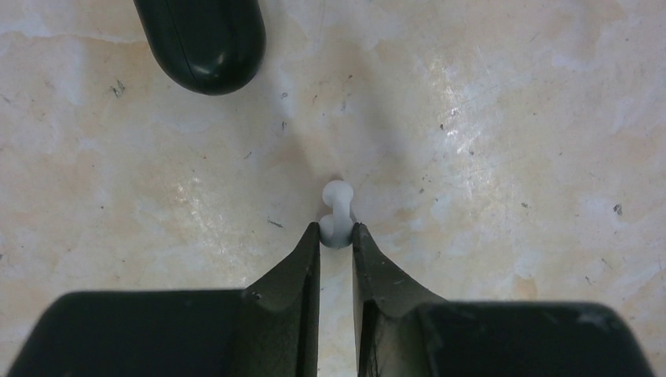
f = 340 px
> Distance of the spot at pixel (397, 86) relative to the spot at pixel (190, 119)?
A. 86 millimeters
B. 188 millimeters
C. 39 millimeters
A.
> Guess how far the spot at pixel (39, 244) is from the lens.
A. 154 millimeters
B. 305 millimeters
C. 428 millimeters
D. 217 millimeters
A.
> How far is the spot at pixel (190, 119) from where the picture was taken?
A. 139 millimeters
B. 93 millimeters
A.
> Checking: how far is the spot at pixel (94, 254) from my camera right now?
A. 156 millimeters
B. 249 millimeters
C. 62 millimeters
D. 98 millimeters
A.
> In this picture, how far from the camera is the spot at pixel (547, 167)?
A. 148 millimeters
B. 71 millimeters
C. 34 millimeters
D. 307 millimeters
A.
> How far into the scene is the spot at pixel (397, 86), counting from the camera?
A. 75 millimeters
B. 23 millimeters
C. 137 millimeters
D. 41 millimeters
C.
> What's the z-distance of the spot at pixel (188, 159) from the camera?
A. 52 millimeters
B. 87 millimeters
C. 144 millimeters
C.
